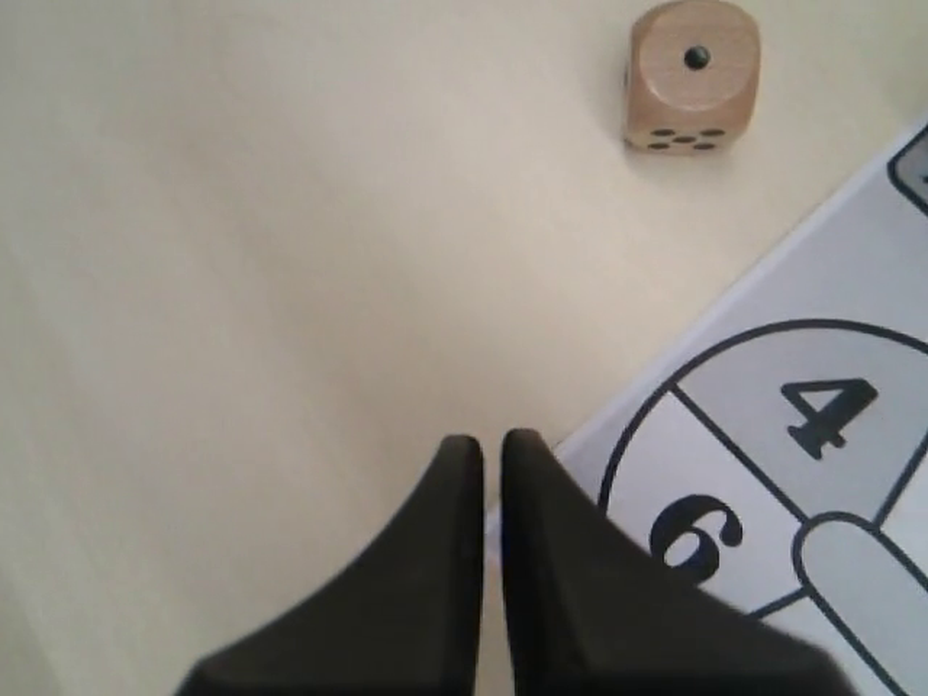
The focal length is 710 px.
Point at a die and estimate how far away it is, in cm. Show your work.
Position in the image: (693, 64)
Opposite edges: (626, 75), (757, 79)
Size in pixels = sqrt((757 - 626)**2 + (79 - 75)**2) = 131 px
Physical size ~ 2.9 cm
Depth = focal length * physical size / size in pixels = 710 * 2.9 / 131 = 15.7 cm
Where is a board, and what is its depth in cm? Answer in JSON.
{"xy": [759, 460], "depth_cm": 18.6}
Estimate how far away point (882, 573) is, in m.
0.18
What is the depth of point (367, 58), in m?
0.21
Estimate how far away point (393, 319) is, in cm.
20.1
